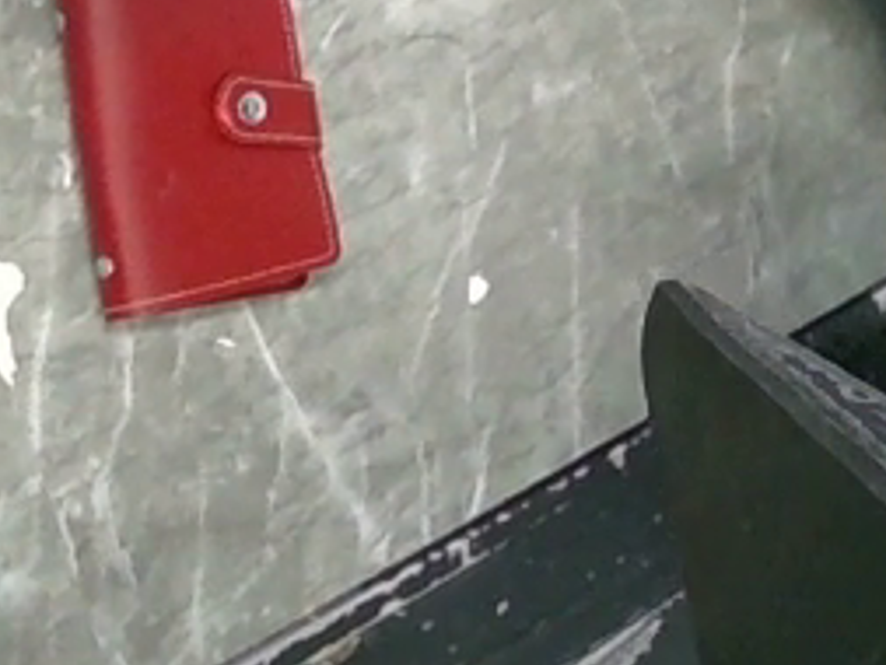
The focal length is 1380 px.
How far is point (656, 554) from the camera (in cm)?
51.3
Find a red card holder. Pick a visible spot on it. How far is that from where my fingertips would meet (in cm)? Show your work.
Where the fingertips would meet: pixel (330, 315), depth ≈ 14.9 cm
Red card holder: pixel (194, 99), depth ≈ 41.2 cm
Ahead = object depth - fingertip depth = 41.2 - 14.9 = 26.3 cm
Right of the fingertips ≈ -3.9 cm
Down from the fingertips ≈ -3.1 cm
Total distance = sqrt(ahead^2 + right^2 + down^2) = sqrt(26.3^2 + (-3.9)^2 + (-3.1)^2) = 26.8 cm
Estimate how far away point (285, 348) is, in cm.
43.8
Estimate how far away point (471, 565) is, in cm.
46.5
